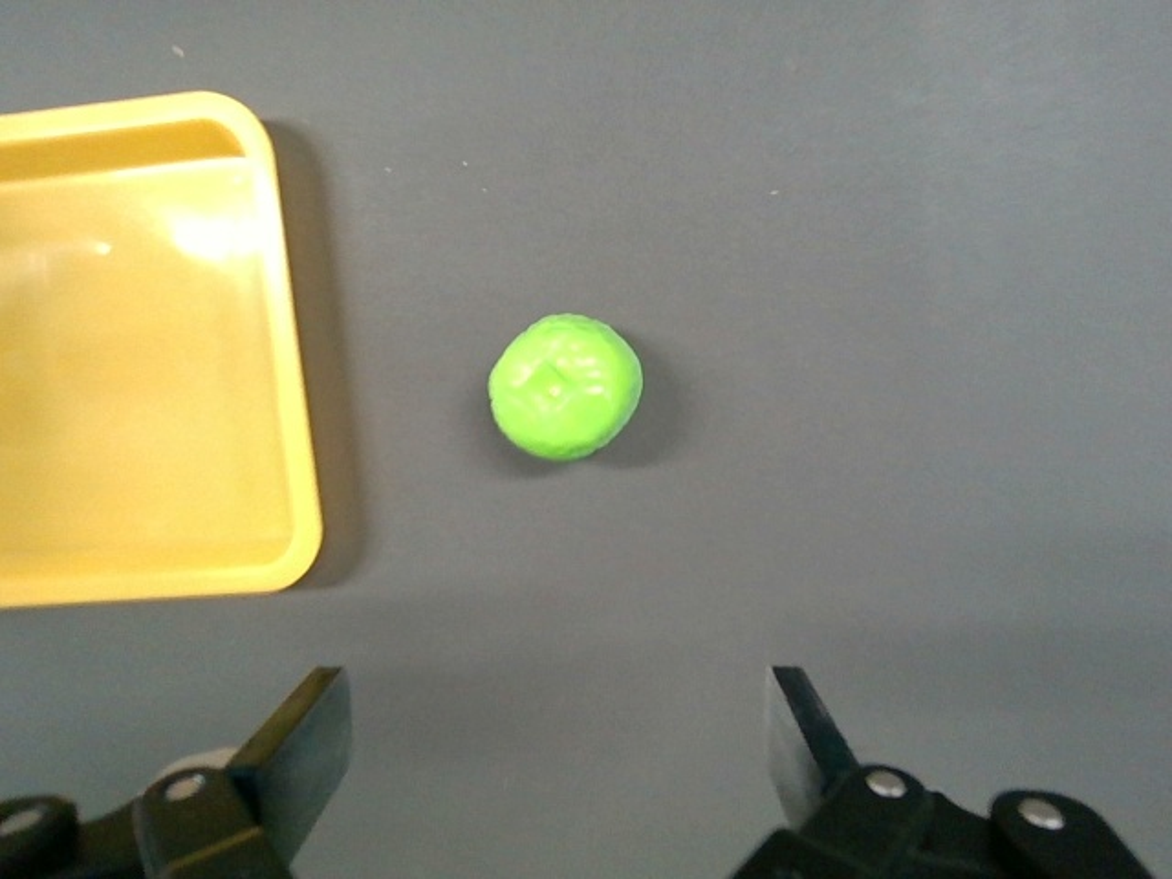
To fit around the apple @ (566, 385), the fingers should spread 7 centimeters.
